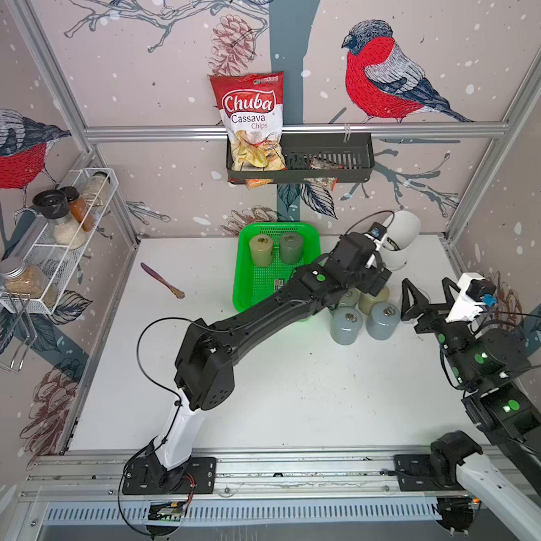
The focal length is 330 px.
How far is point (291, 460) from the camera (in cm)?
77.4
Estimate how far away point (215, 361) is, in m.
0.477
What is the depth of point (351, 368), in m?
0.909
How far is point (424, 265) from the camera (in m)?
1.153
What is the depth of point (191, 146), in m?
1.014
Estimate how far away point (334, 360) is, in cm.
93.2
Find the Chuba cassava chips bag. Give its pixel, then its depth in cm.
(253, 130), 85.2 cm
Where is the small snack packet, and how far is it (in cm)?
(318, 164), 92.5 cm
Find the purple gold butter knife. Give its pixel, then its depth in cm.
(179, 294), 106.9 cm
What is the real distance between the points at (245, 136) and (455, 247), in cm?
90.1
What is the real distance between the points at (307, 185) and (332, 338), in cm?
52.1
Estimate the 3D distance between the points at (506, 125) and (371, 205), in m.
0.440
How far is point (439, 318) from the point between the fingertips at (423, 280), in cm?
10.9
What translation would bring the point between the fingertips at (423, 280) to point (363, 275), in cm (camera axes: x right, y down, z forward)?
-11.0, -1.0, 4.3
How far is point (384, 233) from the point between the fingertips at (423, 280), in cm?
12.3
